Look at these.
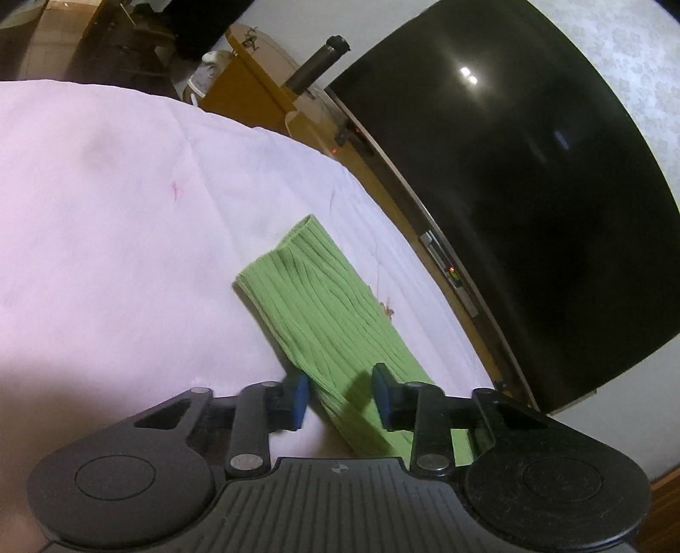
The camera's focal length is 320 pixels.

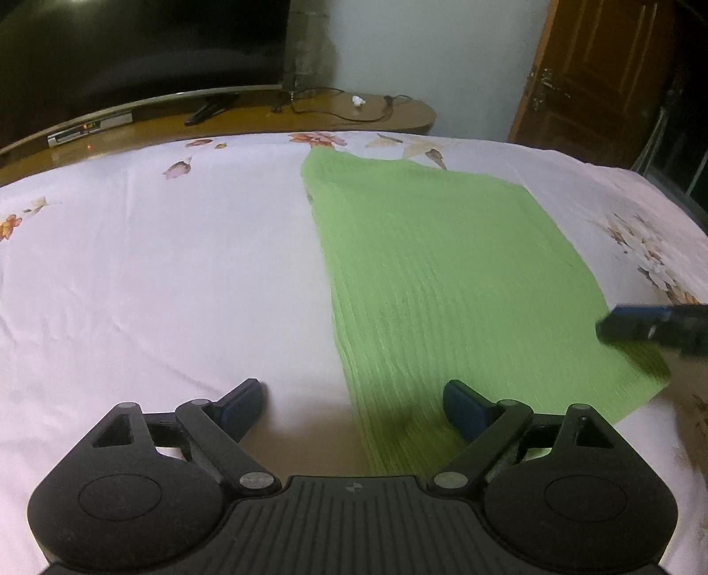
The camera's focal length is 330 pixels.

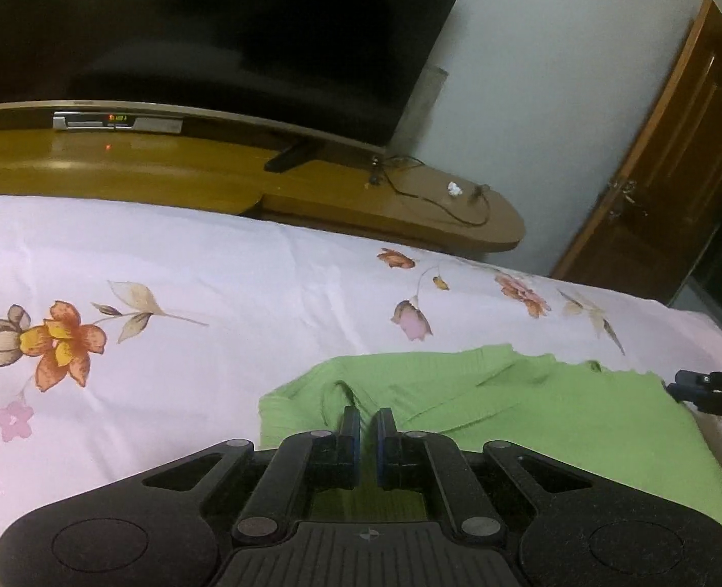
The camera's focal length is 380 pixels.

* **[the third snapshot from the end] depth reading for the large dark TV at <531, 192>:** 0.685m.
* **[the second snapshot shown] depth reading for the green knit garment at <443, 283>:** 0.238m.
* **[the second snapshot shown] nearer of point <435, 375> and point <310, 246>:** Point <435, 375>.
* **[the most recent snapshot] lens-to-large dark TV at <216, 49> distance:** 0.526m.
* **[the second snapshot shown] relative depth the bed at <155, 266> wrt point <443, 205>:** -0.097m.
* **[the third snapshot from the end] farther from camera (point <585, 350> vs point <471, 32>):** Point <585, 350>.
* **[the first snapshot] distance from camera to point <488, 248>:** 0.775m.
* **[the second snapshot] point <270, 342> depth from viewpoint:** 0.189m.
